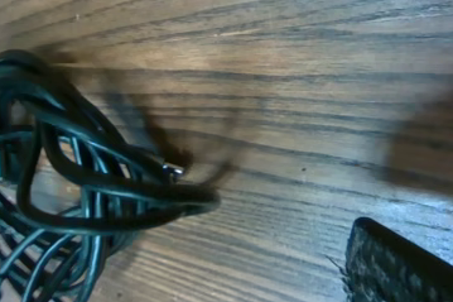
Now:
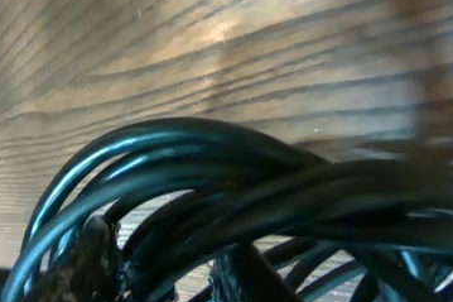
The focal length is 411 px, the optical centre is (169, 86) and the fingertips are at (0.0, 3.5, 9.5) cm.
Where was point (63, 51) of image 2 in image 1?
[1, 26]
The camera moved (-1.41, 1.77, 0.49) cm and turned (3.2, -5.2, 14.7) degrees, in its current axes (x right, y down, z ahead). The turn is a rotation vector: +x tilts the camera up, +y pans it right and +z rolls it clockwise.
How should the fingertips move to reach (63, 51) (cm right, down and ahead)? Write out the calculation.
Same point in image 1: (1, 26)
Lens distortion: small
Without the rotation = (1, 26) rotated by (-3.2, 5.2, -14.7) degrees = (37, 89)
Shift in y = 89 − 51 = 38 px
Pixels from centre = 89 − 86 = 3 px
Depth = (focal length × move down − pixels from centre × move ahead) / shift = (411 × 1.77 − 3 × 0.49) / 38 = (727.47 − 1.47) / 38 = 726 / 38 = 19.1 cm
Right of the camera = (x − centre x) × depth / focal length = (63 − 169) × 19.1 / 411 = -4.9 cm
Down from the camera = (y − centre y) × depth / focal length = (51 − 86) × 19.1 / 411 = -1.6 cm
Offset = (right, down, depth) − fingertips = (-4.9, -1.6, 19.1) − (0.0, 3.5, 9.5) = (-4.9, -5.1, 9.6) cm
Between the fingers? no
